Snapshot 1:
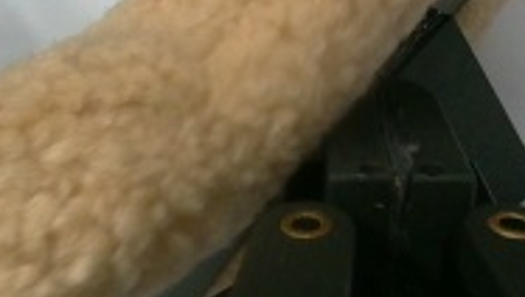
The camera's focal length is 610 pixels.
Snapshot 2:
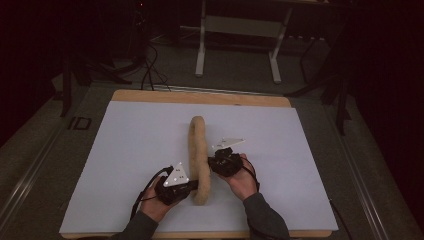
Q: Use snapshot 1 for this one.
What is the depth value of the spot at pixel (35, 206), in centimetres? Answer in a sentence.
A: The depth is 10.0 cm.
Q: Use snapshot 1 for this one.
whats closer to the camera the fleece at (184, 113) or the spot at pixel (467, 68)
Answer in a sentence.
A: The fleece at (184, 113) is closer.
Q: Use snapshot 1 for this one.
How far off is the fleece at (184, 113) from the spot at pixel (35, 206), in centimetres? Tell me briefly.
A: Estimated: 2.8 cm.
